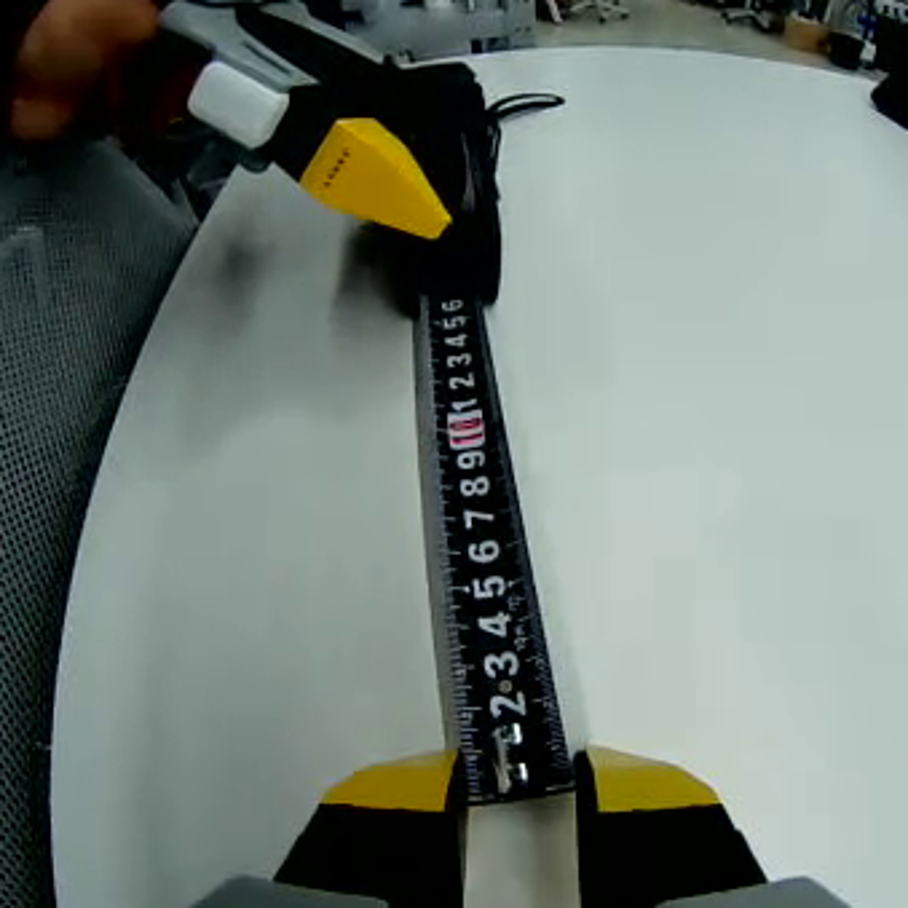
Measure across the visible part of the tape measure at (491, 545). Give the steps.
Physical size: about 2.4 cm
Edge pixels: (432, 557), (527, 538)
Size in pixels = sqrt((527 - 432)^2 + (557 - 538)^2) = 97 px
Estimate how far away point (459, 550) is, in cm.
14.1
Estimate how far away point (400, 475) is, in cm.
17.2
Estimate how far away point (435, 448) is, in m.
0.162
